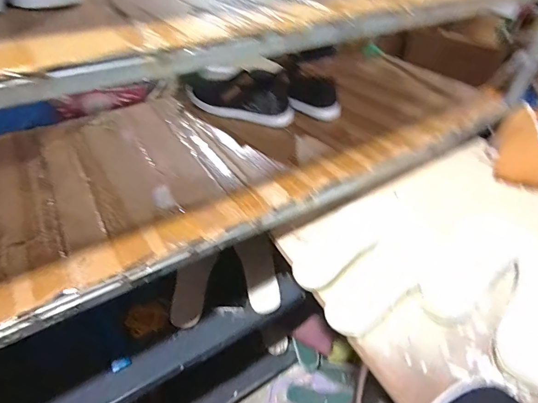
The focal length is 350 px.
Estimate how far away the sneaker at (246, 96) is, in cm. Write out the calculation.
Edges: (186, 90), (289, 101)
Physical span across the line of sight ≈ 23.4 cm
Apparent span = √((289 − 186)² + (101 − 90)²) = 104 px
Distance from the camera = focal length × physical span ÷ apparent span = 350 × 23.4 ÷ 104 = 78.7 cm
